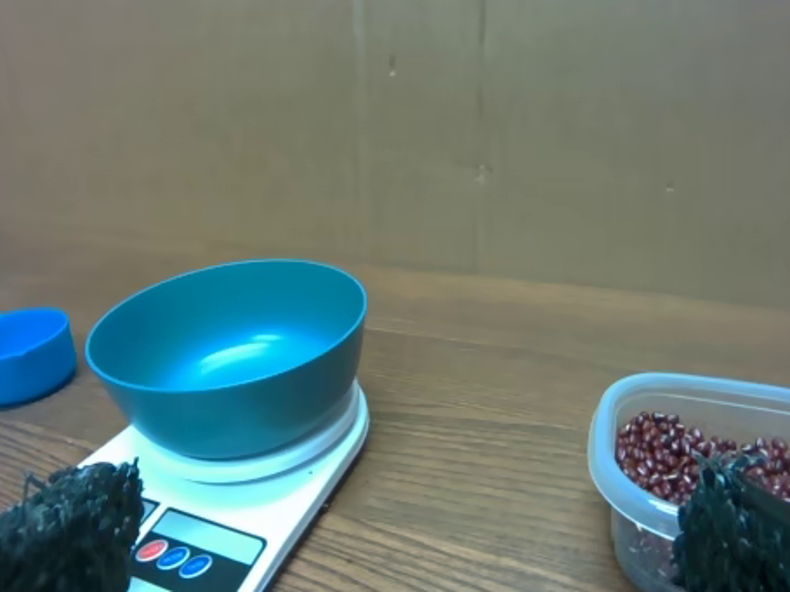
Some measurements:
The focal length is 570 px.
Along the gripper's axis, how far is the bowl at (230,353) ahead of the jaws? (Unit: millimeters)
290
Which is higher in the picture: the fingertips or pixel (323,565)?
the fingertips
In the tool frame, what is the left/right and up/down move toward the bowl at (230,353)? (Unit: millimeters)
143 to the left and 148 down
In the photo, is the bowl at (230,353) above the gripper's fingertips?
yes
